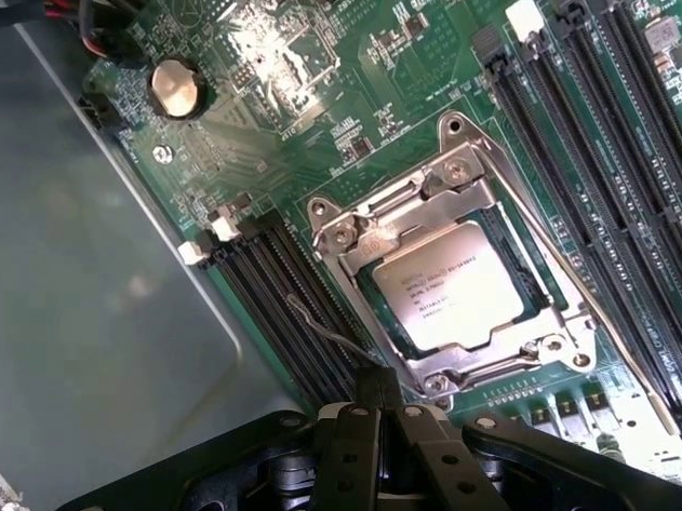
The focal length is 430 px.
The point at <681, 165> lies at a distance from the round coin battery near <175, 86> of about 0.166m.
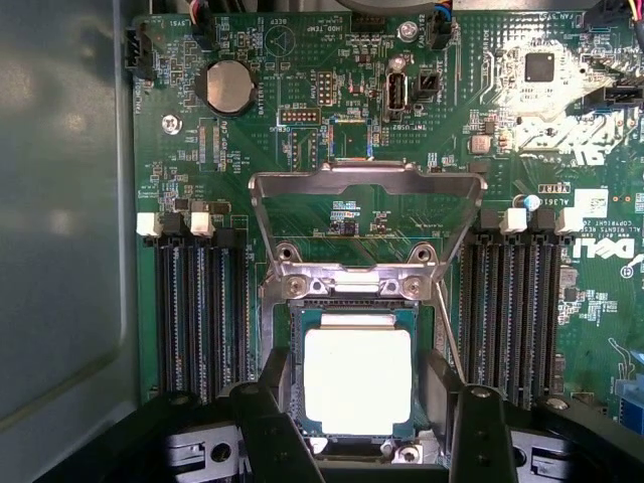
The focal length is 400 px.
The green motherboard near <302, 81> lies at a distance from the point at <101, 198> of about 0.089m.
